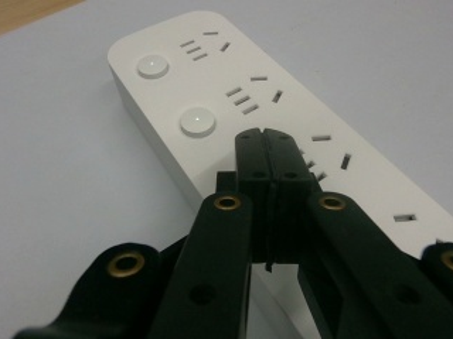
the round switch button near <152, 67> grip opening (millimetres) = 14
